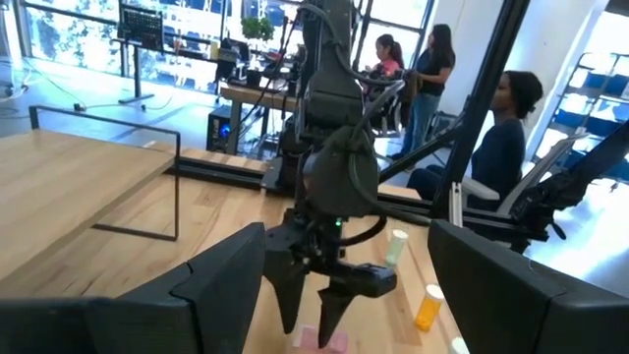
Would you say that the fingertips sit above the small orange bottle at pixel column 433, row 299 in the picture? Yes.
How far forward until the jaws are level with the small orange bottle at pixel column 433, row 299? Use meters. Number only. 0.245
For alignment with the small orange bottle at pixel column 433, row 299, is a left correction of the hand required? No.
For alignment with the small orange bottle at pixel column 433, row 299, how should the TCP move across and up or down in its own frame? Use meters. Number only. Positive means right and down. (0.143, 0.236)
